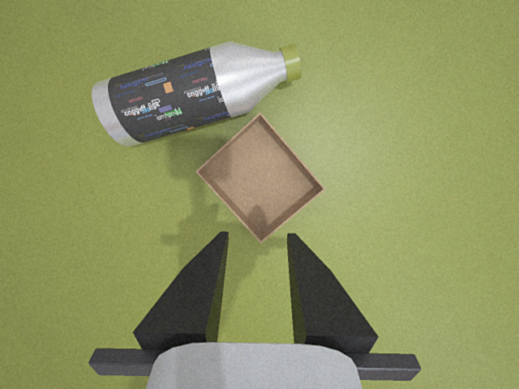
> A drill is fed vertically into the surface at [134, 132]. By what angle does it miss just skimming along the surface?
38°
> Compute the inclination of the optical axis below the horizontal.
81°
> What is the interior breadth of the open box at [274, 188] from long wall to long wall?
8.4 cm
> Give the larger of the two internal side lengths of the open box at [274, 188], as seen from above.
9.7 cm
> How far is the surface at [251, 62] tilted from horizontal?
27°
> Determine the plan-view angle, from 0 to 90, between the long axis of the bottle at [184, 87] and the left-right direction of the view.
15°
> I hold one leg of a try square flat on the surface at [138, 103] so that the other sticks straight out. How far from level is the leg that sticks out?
81°
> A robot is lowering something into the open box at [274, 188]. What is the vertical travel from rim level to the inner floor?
2.7 cm
